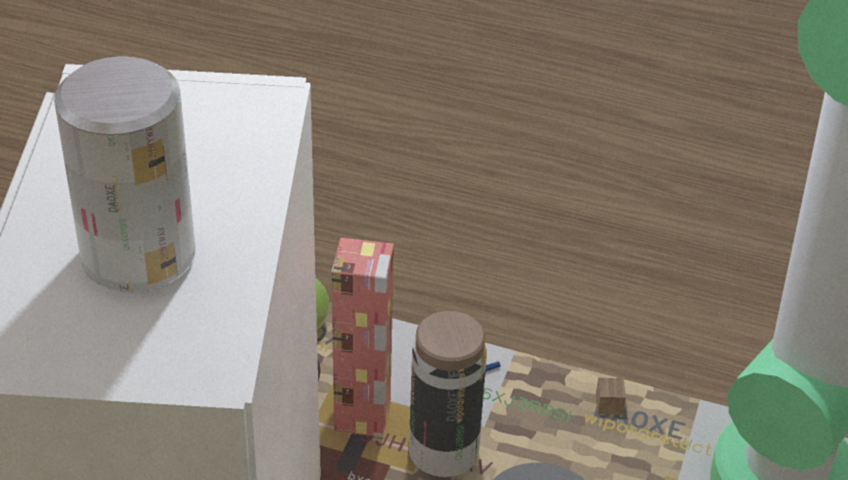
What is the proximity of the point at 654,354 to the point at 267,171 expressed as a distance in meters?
1.379

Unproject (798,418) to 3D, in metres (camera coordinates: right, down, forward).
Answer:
(0.285, 0.136, 1.179)

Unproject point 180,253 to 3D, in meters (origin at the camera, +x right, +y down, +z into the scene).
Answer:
(-0.137, 0.008, 0.874)

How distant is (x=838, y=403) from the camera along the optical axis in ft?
3.844

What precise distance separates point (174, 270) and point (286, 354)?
130 millimetres

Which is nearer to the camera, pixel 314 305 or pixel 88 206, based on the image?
pixel 88 206

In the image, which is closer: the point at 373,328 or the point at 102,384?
the point at 102,384

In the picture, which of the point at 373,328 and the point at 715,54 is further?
the point at 715,54

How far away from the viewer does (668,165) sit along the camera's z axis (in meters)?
2.572

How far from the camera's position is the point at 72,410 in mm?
825

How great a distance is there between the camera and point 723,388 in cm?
220.8

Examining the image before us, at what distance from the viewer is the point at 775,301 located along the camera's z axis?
2.342 metres

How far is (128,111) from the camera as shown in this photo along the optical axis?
0.804m

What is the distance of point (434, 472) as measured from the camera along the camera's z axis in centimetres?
129.8

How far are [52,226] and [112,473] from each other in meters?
0.157

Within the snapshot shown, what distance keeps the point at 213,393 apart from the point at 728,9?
7.423 feet

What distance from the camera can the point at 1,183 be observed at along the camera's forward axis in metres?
2.490
